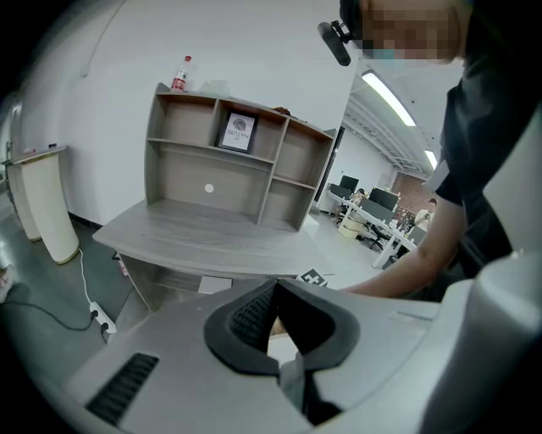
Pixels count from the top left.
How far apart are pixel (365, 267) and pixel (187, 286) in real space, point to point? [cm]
They're about 247.5 centimeters apart.
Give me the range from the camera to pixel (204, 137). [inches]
21.7 inches or so.
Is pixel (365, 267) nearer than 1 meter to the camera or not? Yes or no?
No
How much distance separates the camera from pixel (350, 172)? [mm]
3526 millimeters or so.
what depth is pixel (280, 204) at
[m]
Pixel (280, 204) sits about 0.793 meters away.
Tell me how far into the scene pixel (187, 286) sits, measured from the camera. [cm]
About 65.4 centimeters from the camera.
